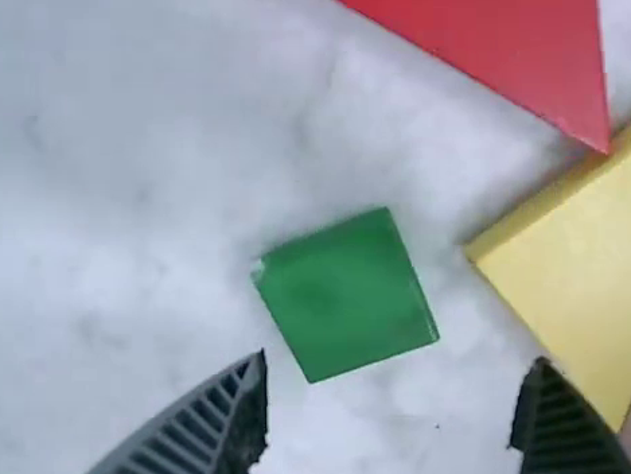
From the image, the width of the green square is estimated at 3.5 cm.
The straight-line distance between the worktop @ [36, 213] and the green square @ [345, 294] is 7.4 cm.
